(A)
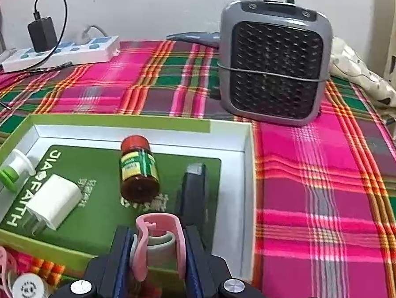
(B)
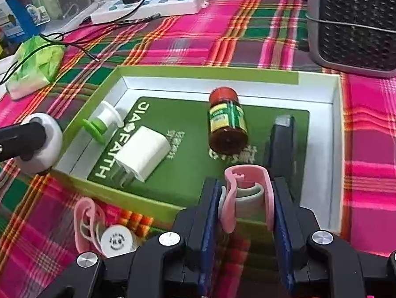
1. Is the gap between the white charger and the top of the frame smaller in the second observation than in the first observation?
yes
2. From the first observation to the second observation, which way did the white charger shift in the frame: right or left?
right
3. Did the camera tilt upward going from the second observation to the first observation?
yes
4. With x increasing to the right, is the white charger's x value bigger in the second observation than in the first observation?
yes
